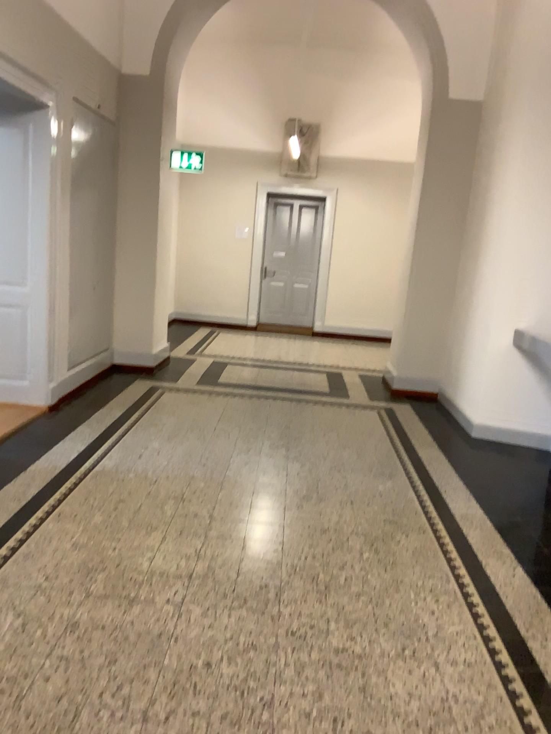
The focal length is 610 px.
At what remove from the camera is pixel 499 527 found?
3.49 m

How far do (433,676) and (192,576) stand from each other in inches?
43.0

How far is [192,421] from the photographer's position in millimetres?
4973

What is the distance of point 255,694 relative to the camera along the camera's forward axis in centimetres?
207

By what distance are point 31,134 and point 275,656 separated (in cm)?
408

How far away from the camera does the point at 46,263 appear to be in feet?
15.4

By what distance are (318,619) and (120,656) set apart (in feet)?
2.63

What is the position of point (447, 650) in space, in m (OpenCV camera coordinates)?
(0.67, 1.11, 2.39)

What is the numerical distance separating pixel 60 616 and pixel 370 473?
2365 mm

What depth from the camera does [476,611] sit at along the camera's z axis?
2.66 meters

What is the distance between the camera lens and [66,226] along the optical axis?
15.9ft

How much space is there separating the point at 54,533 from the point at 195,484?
958 mm

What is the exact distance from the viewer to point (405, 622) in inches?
100

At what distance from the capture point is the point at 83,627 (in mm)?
2326

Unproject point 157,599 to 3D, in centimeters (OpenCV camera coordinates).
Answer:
(-49, 97, 255)

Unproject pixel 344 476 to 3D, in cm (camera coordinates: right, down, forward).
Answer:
(45, 74, 411)

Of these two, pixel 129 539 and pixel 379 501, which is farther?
pixel 379 501

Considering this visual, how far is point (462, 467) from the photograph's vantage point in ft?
14.7

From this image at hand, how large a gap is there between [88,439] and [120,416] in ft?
1.89
